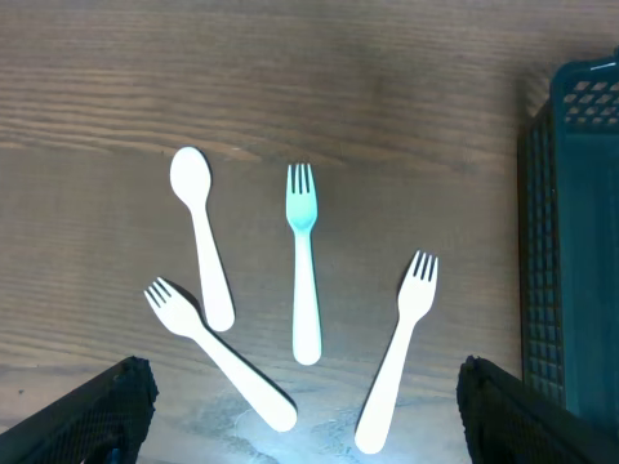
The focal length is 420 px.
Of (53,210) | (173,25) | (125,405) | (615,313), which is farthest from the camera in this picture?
(173,25)

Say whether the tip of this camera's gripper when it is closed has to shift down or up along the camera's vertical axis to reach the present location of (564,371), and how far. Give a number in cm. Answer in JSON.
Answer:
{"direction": "down", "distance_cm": 4.9}

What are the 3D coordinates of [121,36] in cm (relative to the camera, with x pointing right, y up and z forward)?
(-17.6, 18.3, 38.7)

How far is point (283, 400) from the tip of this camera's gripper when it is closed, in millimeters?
250

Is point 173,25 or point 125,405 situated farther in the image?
point 173,25

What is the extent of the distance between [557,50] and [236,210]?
313 millimetres

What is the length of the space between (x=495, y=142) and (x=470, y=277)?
0.117 m

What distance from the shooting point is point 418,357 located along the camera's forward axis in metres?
0.328

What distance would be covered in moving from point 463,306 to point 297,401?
15.1 centimetres

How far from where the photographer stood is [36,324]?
0.344m

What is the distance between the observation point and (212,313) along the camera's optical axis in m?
0.337

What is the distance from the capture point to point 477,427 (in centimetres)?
8.7

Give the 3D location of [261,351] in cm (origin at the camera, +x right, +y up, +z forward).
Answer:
(-3.9, -9.5, 33.4)

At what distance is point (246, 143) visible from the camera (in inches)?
14.33

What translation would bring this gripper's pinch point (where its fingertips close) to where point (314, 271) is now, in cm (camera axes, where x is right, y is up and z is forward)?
(0.6, 0.2, 24.8)

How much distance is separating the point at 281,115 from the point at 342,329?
19.0 centimetres

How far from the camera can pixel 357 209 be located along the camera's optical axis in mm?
350

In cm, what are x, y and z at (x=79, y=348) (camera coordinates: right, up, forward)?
(-19.0, -9.6, 33.9)

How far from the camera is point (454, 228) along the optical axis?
34.4 cm

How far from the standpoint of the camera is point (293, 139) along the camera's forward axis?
0.363 meters

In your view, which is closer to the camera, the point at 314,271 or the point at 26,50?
the point at 314,271

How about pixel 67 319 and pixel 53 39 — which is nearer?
pixel 67 319

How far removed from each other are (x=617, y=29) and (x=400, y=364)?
1.138 feet

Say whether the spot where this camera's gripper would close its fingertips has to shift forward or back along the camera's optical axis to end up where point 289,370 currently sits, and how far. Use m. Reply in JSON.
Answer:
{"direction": "forward", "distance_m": 0.235}

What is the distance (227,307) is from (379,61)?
251 millimetres

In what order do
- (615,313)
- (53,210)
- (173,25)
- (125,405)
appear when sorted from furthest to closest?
(173,25) → (53,210) → (615,313) → (125,405)

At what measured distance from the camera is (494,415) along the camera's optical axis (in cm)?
7.9
